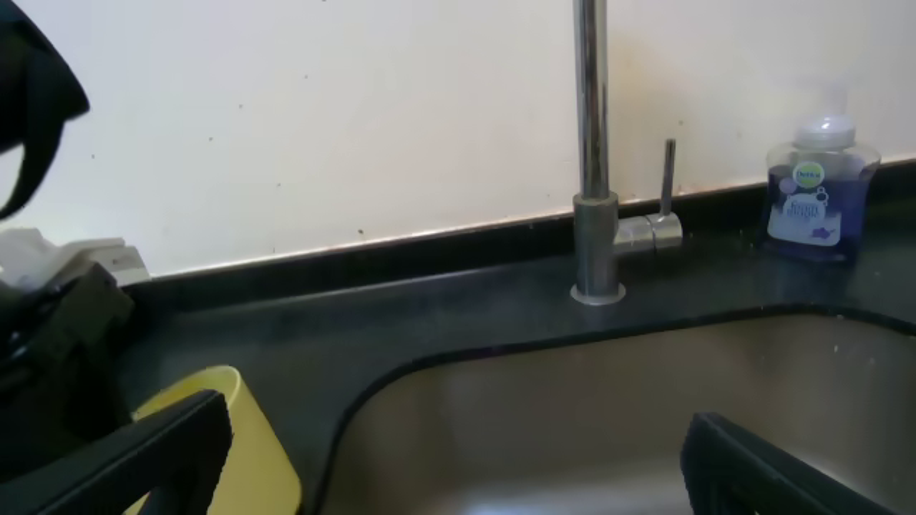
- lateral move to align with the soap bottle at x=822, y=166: Right: 30.4 centimetres
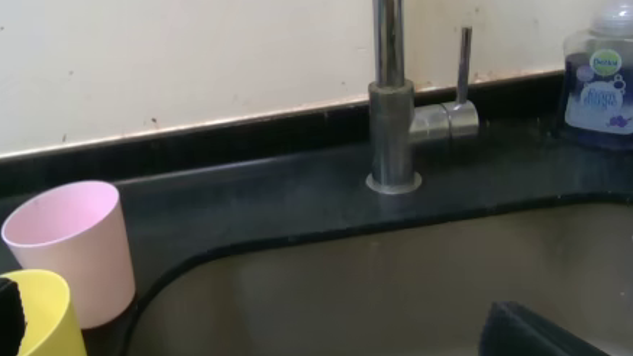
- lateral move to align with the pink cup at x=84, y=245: Left: 11.0 centimetres
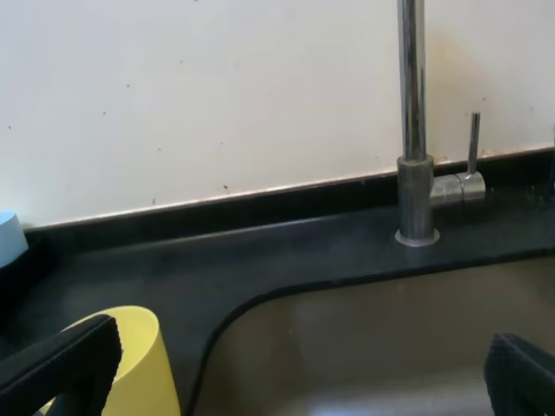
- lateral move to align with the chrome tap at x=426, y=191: Right: 12.2 centimetres
